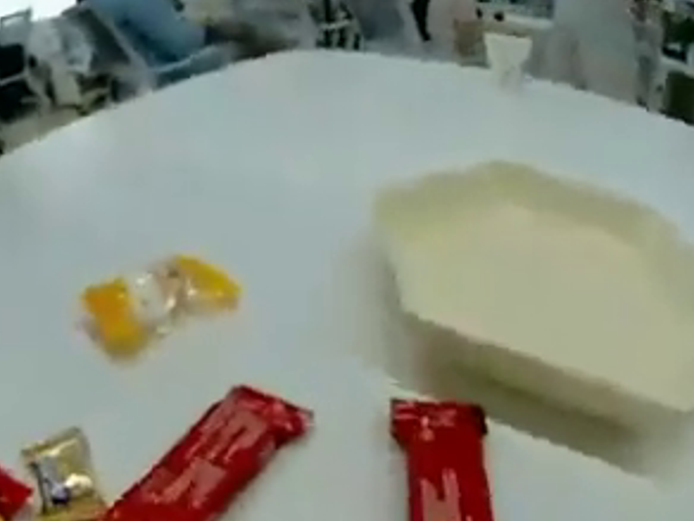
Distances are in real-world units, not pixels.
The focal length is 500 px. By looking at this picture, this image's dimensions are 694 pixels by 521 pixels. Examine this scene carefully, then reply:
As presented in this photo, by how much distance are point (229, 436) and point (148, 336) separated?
3.18 inches

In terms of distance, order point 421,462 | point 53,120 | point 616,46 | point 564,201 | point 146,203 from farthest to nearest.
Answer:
point 53,120, point 616,46, point 146,203, point 564,201, point 421,462

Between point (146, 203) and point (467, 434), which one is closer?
point (467, 434)

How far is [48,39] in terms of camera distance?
3.68 meters

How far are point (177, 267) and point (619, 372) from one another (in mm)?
224

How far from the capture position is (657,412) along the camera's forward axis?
0.16m

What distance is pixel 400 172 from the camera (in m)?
0.40

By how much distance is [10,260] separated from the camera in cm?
28.4

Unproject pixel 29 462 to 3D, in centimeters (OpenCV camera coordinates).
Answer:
(-11.6, 7.3, 14.8)

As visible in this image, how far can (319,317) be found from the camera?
0.786 feet

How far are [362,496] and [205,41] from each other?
1.88m

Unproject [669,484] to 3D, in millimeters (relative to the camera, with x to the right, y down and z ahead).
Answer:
(134, 83, 158)

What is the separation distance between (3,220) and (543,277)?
394 millimetres

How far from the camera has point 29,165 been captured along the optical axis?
1.473 ft

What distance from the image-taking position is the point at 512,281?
26.6 cm

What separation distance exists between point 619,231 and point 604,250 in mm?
23

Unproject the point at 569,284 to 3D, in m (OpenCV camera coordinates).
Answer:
(0.126, 0.010, 0.266)

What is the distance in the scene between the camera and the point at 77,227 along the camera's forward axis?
0.32 meters

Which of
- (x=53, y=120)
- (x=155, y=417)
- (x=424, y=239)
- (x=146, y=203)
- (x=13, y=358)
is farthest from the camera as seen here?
(x=53, y=120)

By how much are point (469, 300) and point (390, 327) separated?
45mm

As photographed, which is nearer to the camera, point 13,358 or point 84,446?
point 84,446

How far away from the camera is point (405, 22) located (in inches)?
77.87

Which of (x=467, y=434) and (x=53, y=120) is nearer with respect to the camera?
(x=467, y=434)
